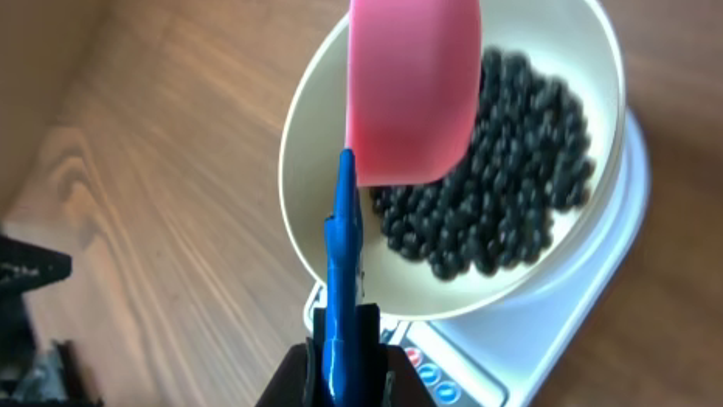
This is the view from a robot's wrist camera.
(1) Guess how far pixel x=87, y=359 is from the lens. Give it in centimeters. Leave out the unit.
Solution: 55.8
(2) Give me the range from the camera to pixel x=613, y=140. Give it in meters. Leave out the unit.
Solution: 0.169
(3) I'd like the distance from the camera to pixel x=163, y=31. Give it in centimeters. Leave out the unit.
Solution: 64.0
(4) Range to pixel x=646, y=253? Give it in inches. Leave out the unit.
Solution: 9.7
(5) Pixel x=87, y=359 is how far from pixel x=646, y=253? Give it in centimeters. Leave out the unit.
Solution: 56.2
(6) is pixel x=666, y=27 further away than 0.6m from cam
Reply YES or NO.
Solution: NO
